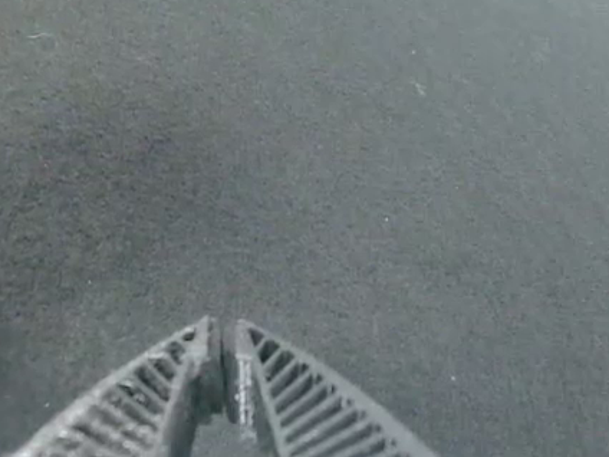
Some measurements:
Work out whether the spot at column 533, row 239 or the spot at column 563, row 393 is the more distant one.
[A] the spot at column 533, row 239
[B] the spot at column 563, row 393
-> A
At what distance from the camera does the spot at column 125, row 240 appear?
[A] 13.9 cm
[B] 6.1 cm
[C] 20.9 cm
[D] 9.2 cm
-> C
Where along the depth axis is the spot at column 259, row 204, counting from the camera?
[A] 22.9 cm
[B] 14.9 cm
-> A
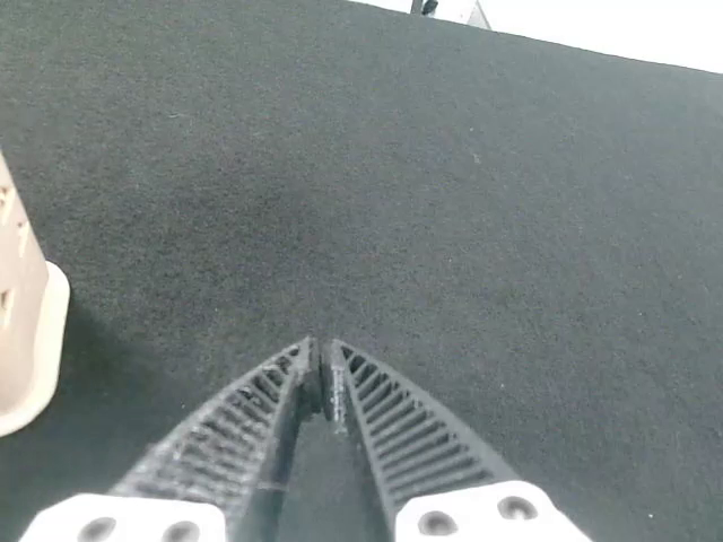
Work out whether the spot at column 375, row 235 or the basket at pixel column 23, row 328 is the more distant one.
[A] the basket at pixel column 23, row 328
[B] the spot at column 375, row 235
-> B
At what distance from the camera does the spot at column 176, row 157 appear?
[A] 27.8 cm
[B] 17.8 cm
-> A
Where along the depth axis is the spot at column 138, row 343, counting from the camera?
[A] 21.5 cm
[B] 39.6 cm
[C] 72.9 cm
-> A
